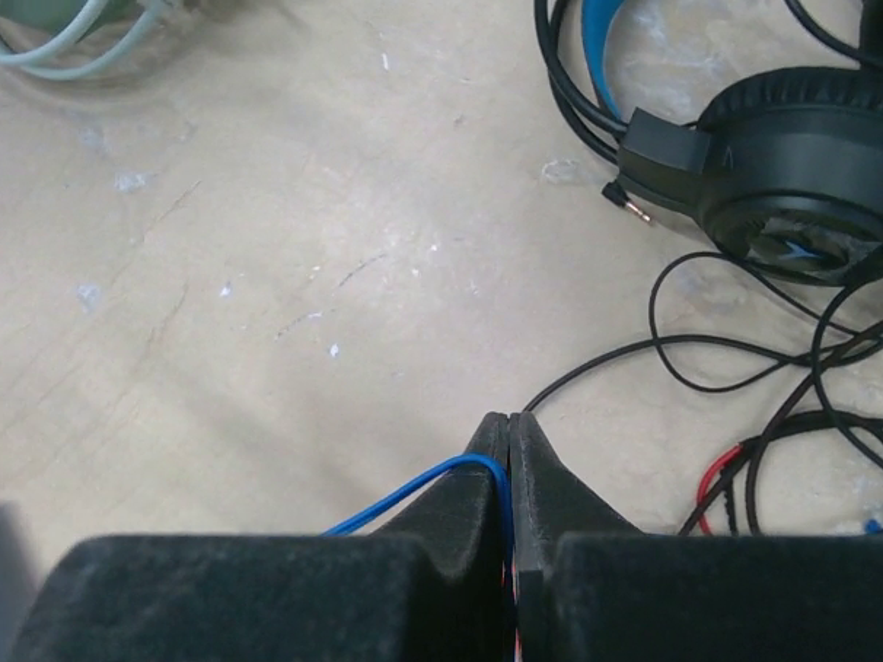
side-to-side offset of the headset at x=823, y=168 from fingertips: right: 10.7 cm
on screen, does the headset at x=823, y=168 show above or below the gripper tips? above
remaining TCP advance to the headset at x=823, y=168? 10.4 cm
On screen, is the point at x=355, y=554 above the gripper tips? no
